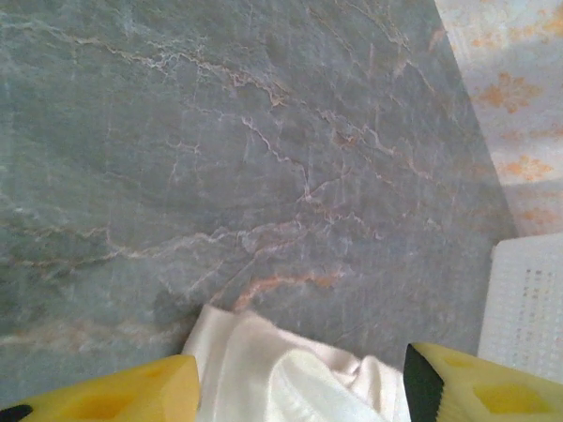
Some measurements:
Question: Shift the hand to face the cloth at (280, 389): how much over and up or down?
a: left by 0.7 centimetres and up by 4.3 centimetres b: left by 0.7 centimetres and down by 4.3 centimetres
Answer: b

